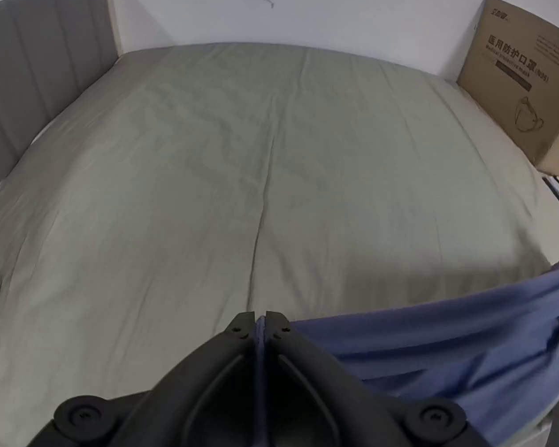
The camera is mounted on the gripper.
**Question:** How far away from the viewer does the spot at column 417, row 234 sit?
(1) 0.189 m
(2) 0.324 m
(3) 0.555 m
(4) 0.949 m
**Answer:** 2

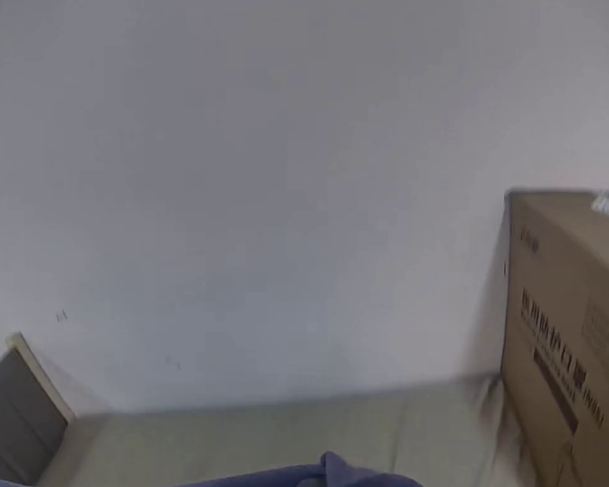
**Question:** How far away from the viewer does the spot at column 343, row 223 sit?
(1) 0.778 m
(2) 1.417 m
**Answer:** 1

